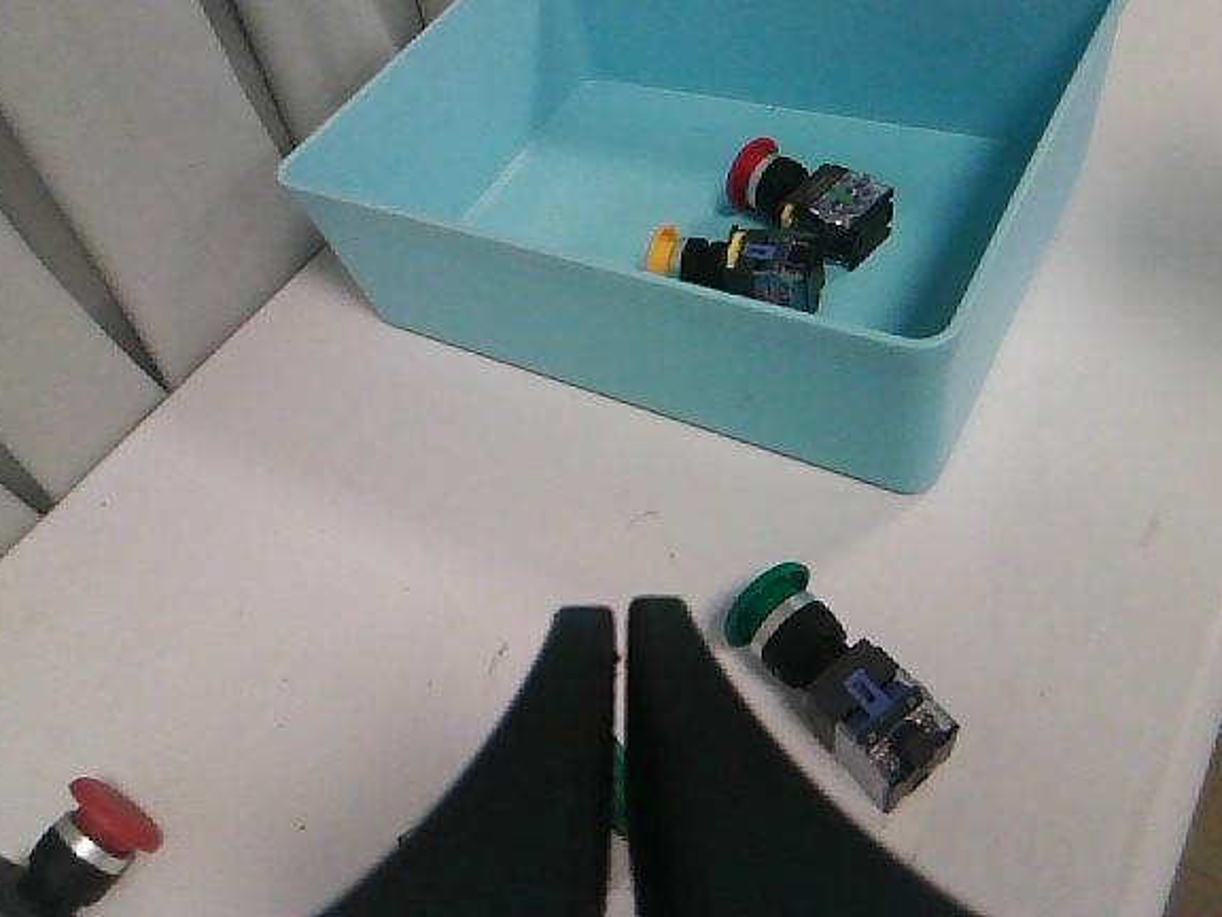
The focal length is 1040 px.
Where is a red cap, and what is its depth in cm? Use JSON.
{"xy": [107, 816], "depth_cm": 33.2}
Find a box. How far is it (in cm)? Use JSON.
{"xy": [489, 185], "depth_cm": 56.3}
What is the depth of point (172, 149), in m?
0.436
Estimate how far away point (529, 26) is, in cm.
55.2
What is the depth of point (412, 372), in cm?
47.6
